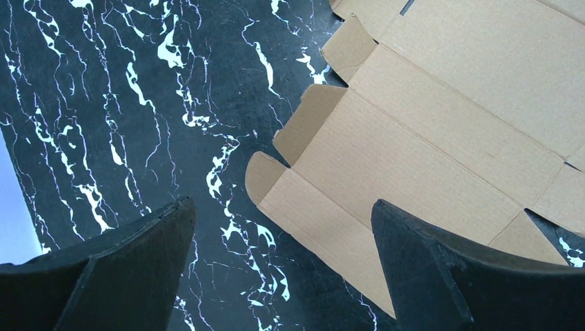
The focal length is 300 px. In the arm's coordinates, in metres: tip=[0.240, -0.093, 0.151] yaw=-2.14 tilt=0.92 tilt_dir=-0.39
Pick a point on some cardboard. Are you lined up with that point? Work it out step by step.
Cardboard: at (448, 137)
Going straight down, the gripper lands at: (318, 190)
Gap right in the image ~ 0.112 m
Gap up in the image ~ 0.046 m
Image right, in the arm's axes = (cos(yaw), sin(yaw)) = (cos(-2.14), sin(-2.14)) = (-0.539, -0.842)
Image up, in the arm's axes = (-sin(yaw), cos(yaw)) = (0.842, -0.539)
Move = gap right * image right + gap up * image up = 0.112 * (-0.539, -0.842) + 0.046 * (0.842, -0.539) = (-0.022, -0.119) m
Goal = tip + move = (0.240, -0.093) + (-0.022, -0.119) = (0.218, -0.212) m
Length of the move = sqrt((-0.022)**2 + (-0.119)**2) = 0.121 m
Lined up (within 0.02 m)? 0.121 >= 0.02, so no
